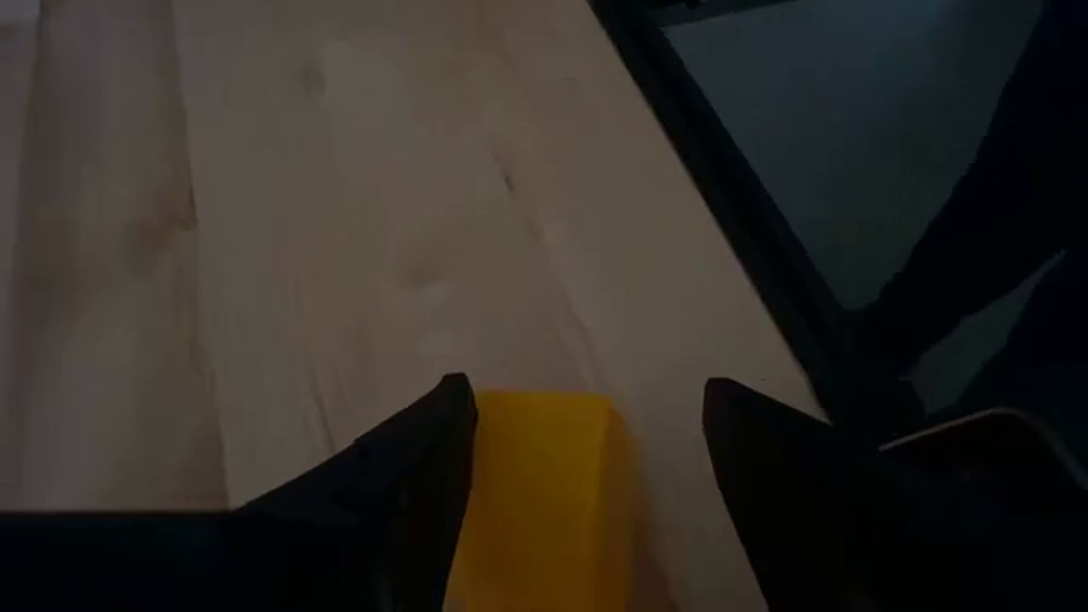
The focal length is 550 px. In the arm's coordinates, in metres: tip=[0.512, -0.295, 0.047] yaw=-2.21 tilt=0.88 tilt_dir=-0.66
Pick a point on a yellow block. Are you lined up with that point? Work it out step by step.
Yellow block: at (541, 561)
Where the gripper would land if lowered vertically: (594, 421)
Error right in the picture ≈ -0.011 m
Error up in the picture ≈ -0.027 m
Picture right, in the arm's axes = (cos(yaw), sin(yaw)) = (cos(-2.21), sin(-2.21)) = (-0.597, -0.803)
Picture up, in the arm's axes = (-sin(yaw), cos(yaw)) = (0.803, -0.597)
Move = error right × picture right + error up × picture up = -0.011 × (-0.597, -0.803) + (-0.027) × (0.803, -0.597) = (-0.015, 0.025) m
Target = tip + move = (0.512, -0.295) + (-0.015, 0.025) = (0.497, -0.270) m
Length of the move = √((-0.015)² + 0.025²) = 0.029 m
Lined up (within 0.02 m)? 0.029 ≥ 0.02, so no
